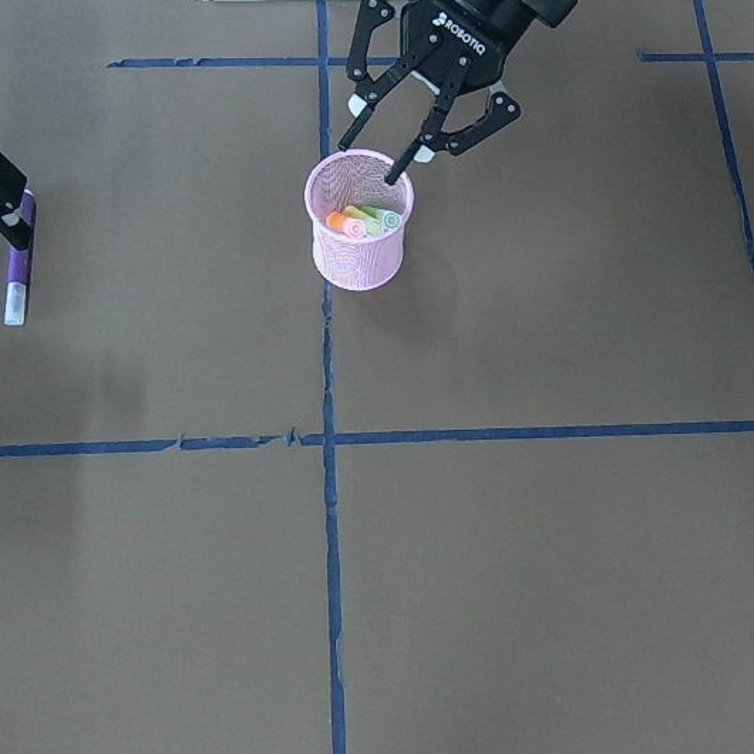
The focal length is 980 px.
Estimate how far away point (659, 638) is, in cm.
77.9
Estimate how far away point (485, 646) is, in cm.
77.1
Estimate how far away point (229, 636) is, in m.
0.77
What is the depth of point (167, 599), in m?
0.78
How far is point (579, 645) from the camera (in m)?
0.78
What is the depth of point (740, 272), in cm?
91.9
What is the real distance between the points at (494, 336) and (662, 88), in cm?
33.6
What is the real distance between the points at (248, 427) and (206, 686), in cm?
20.8
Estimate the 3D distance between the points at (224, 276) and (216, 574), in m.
0.27
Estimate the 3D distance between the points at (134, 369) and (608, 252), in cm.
44.4
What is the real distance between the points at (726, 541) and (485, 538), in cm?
20.0
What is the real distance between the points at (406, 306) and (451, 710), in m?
0.34
